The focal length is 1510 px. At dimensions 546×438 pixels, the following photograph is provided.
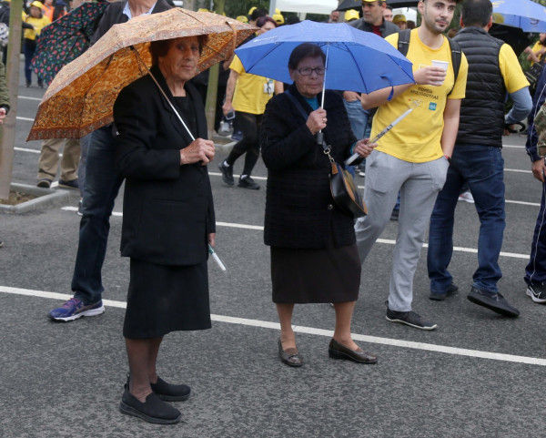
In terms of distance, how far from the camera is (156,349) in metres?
6.88

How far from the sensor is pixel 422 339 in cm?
903

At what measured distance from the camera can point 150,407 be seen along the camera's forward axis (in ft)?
22.0

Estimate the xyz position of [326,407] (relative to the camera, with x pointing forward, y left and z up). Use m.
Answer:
(7.16, -0.25, -0.90)

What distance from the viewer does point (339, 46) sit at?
841 cm

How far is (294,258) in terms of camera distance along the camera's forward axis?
318 inches

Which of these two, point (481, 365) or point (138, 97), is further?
point (481, 365)

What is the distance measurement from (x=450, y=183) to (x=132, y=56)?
441 centimetres

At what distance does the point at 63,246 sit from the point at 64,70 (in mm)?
5450

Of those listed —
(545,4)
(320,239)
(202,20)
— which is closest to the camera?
(202,20)

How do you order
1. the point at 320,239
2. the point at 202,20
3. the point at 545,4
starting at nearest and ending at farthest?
1. the point at 202,20
2. the point at 320,239
3. the point at 545,4

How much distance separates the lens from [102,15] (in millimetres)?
8791

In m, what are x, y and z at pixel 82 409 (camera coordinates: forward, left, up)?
(6.85, 0.87, -0.87)

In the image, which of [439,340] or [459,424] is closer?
[459,424]

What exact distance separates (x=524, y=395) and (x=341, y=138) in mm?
1654

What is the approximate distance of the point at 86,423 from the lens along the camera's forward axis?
6.60 m

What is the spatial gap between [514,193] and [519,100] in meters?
8.68

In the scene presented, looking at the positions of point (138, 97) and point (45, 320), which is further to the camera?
point (45, 320)

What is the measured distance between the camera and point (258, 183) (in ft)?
58.5

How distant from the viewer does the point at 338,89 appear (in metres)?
8.55

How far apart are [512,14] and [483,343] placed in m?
10.3

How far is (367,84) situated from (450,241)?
93.2 inches

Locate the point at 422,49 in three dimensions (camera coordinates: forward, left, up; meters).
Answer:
(8.97, -0.89, 1.01)
